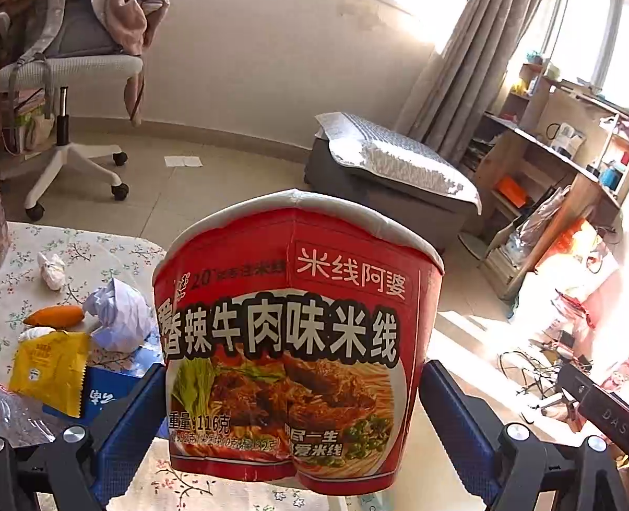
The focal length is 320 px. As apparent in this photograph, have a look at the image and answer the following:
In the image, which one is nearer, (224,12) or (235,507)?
(235,507)

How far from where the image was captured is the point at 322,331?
0.082m

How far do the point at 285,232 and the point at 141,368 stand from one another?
0.901 ft

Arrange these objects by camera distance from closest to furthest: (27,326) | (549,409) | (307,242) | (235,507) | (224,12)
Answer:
1. (307,242)
2. (235,507)
3. (27,326)
4. (549,409)
5. (224,12)

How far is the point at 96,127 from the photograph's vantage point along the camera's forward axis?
137.7cm

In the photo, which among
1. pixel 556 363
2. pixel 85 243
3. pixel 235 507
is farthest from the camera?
pixel 556 363

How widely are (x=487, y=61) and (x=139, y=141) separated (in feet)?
6.099

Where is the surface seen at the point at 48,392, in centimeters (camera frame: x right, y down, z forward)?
(-22.8, 11.3, 18.7)

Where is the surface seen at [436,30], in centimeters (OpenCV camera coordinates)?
(70.1, -128.3, 140.2)

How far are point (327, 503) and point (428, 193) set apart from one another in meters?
1.070

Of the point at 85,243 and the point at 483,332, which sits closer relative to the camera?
the point at 85,243

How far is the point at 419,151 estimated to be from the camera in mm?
1214

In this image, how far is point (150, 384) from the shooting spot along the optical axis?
3.53 inches

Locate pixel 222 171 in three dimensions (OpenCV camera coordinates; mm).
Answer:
(-411, -383, 1378)

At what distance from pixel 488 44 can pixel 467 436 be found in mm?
1874

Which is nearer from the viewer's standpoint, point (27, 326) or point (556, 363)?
point (27, 326)

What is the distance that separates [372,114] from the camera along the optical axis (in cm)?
168.5

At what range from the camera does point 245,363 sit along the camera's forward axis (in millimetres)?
80

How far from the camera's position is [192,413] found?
0.267 ft

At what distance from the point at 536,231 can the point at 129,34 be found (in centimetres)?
164.9

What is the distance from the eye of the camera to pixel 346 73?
1.527 meters

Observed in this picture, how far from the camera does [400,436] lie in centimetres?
8.6

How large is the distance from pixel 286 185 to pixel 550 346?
1.360 m
